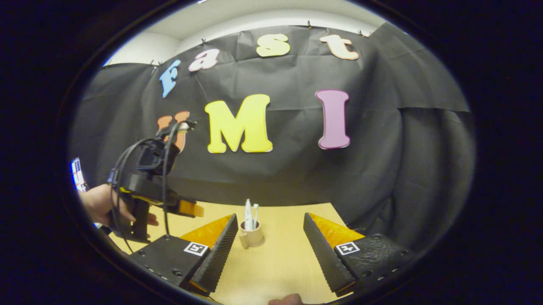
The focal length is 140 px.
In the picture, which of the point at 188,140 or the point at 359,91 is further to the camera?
the point at 188,140

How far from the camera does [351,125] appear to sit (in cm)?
54.7

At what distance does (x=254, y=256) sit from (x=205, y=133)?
2.277ft

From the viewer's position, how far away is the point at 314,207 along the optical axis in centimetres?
64.9

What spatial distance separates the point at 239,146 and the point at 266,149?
0.452 ft

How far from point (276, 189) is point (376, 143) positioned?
1.937 ft

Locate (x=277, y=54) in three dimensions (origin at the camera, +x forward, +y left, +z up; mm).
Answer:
(558, -29, 650)

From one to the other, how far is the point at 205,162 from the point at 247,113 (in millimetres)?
371

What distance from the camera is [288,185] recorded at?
650 millimetres

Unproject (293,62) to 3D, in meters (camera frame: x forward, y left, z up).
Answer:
(0.558, -0.114, 0.574)

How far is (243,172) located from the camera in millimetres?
651

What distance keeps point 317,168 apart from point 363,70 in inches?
27.00

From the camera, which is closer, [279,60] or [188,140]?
[279,60]

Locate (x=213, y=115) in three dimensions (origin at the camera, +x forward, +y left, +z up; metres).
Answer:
(0.644, 0.316, 0.250)

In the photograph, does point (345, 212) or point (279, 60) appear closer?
point (279, 60)

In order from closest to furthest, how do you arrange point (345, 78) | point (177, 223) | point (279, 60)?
point (177, 223) → point (345, 78) → point (279, 60)

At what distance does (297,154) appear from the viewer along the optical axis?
607mm

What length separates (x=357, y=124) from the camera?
1.776ft

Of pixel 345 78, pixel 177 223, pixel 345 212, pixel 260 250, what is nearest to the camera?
pixel 260 250

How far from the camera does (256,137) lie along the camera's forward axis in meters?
0.63

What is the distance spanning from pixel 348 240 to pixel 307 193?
0.61 metres

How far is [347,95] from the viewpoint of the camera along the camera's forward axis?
1.686ft

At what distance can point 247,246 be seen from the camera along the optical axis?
15.48 inches
